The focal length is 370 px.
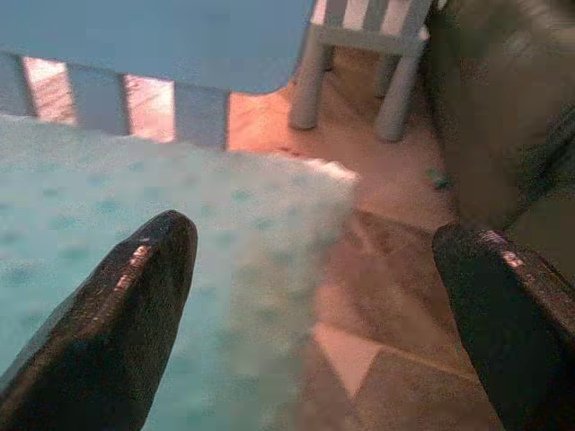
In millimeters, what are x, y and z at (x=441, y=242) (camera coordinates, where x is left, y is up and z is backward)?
(-41, -8, -99)

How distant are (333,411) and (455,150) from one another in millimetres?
619

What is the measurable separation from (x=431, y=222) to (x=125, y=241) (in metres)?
0.907

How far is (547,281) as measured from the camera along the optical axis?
0.217 ft

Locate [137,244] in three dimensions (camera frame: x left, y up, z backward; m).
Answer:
(0.031, -0.006, -0.074)

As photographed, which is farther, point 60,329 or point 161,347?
point 161,347

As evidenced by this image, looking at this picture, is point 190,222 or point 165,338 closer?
point 165,338

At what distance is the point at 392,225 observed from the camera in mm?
878

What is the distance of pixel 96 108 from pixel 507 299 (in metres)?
0.346

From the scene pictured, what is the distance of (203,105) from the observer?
12.01 inches

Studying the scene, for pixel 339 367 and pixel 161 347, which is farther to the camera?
pixel 339 367

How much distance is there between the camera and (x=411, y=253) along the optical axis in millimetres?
834

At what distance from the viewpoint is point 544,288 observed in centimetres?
6.5

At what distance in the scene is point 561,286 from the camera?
0.065 m

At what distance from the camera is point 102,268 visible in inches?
2.65

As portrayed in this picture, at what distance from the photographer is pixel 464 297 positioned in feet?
0.285

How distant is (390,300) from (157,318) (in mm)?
736

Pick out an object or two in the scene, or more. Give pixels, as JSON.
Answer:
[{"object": "pillow", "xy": [243, 242]}]
